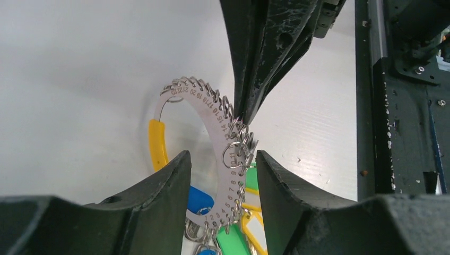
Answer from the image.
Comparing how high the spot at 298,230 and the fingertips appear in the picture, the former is lower.
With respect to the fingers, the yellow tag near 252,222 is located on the right.
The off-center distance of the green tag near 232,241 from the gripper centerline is 0.7 centimetres right.
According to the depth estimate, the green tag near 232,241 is 21.2 centimetres from the camera.
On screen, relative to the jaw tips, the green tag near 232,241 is lower.
